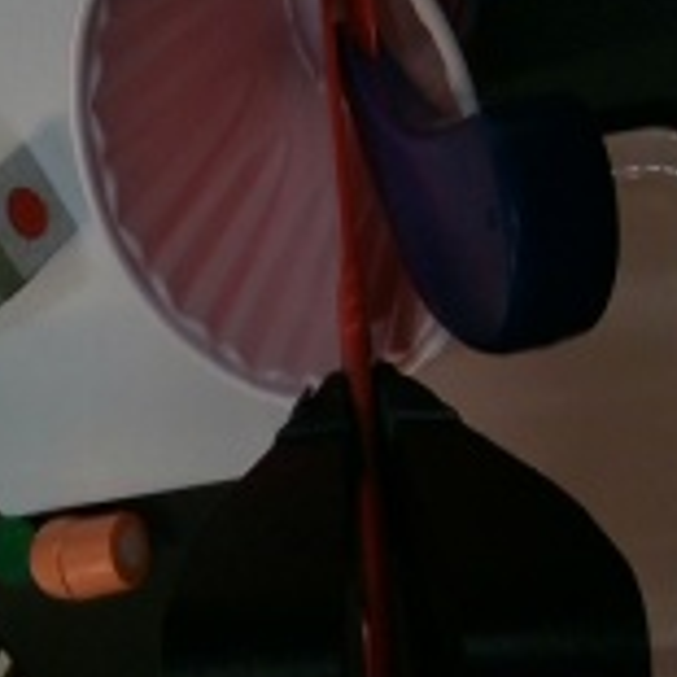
camera depth of the spot at pixel (294, 652) (mm)	72
camera depth of the spot at pixel (207, 670) (mm)	72
camera depth of the spot at pixel (242, 115) (mm)	210
camera depth of the spot at pixel (124, 569) (mm)	414
camera depth of the spot at pixel (181, 37) (mm)	189
camera depth of the spot at pixel (24, 281) (mm)	307
